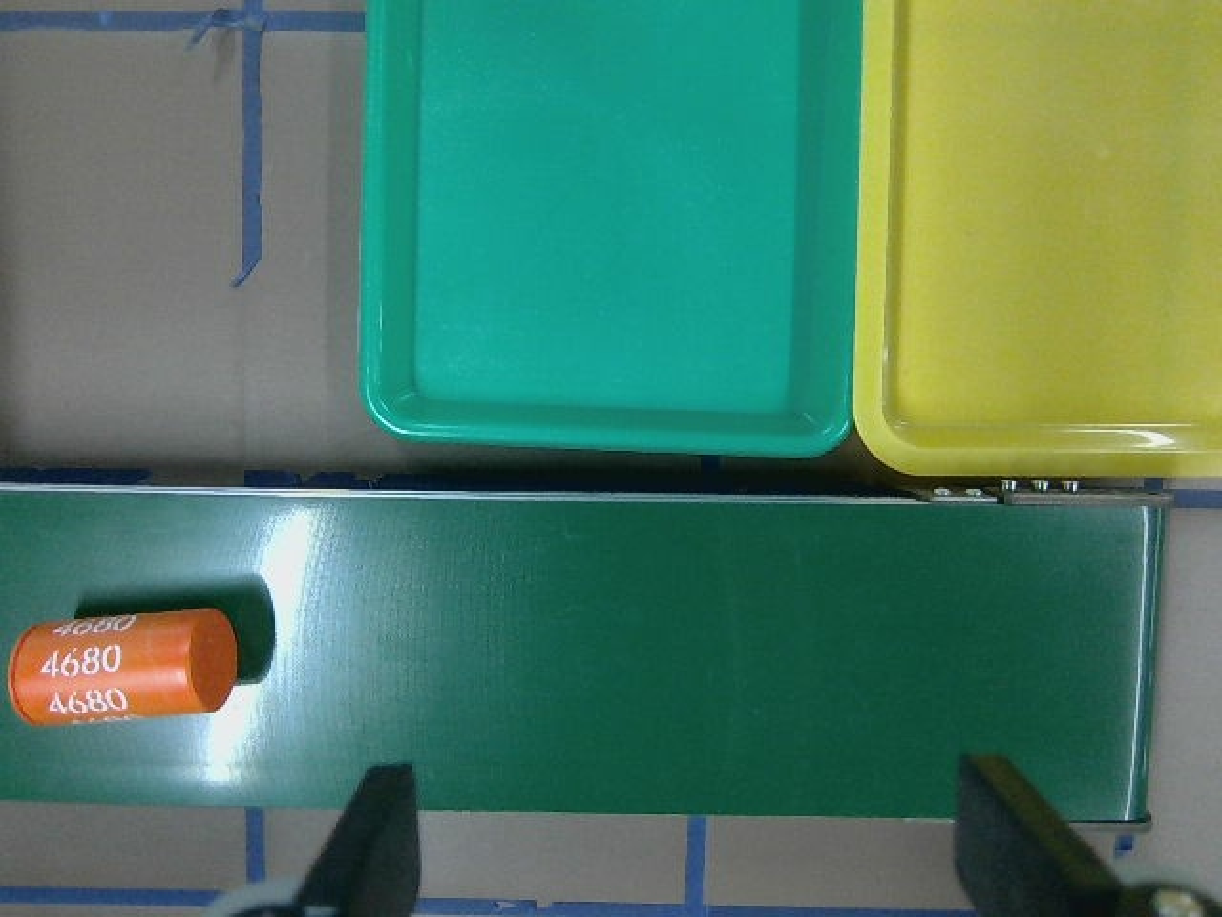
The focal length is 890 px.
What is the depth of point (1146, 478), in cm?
46.8
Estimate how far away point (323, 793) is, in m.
0.42
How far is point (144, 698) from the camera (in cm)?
38.9
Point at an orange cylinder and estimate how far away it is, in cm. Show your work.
Position in the image: (163, 663)
Endpoints: (117, 615), (126, 716)
Apparent size = sqrt((126 - 117)^2 + (716 - 615)^2) = 101 px
True size: about 4.5 cm
Distance = focal length * true size / apparent size = 890 * 4.5 / 101 = 39.7 cm
